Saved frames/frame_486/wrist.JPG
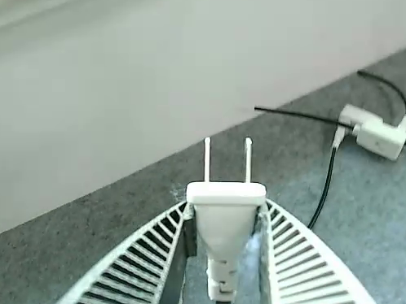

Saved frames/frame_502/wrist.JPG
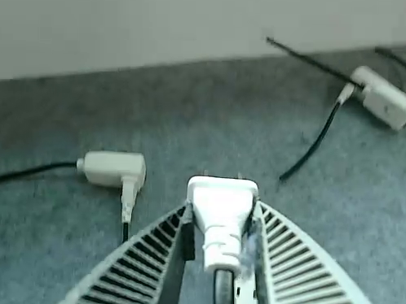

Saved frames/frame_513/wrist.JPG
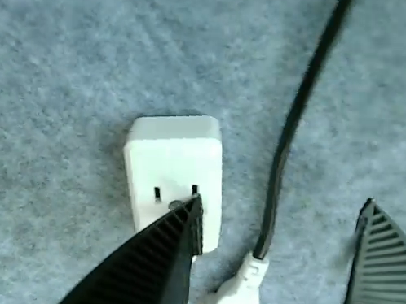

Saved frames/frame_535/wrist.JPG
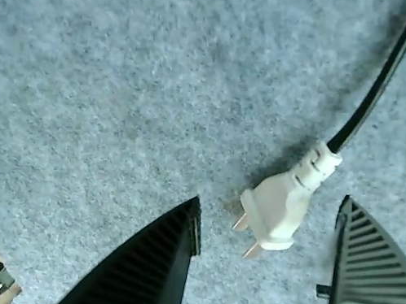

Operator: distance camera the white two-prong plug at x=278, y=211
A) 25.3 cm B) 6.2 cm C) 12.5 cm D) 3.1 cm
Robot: C)
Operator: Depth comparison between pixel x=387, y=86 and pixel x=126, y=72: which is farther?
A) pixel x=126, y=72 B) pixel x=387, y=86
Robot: A)
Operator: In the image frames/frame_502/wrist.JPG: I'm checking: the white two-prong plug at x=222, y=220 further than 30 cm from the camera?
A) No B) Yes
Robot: A)
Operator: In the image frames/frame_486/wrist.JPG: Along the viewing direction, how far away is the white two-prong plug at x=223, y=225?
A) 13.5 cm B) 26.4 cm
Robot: A)
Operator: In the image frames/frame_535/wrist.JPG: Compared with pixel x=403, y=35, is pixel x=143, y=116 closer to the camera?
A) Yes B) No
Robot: B)
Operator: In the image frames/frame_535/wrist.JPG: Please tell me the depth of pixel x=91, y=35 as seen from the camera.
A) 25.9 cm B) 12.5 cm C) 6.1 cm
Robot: B)
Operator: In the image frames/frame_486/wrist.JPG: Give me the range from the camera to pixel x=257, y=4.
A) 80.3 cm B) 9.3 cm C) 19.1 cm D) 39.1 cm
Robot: D)
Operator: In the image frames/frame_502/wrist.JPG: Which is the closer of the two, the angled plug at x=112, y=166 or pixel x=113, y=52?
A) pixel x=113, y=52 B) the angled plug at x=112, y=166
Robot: B)
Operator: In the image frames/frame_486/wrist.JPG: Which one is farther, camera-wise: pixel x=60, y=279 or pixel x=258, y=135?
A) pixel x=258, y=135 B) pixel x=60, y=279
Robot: A)
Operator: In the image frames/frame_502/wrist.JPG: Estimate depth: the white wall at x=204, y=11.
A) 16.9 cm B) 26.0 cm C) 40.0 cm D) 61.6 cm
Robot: C)
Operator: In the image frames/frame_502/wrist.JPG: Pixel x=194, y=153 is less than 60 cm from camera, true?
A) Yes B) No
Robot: A)
